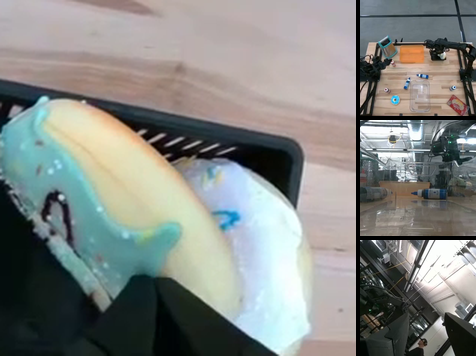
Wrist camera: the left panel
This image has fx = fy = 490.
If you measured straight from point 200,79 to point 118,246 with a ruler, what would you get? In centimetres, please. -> 12.6
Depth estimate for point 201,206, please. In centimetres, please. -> 12.9
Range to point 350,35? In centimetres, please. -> 25.7
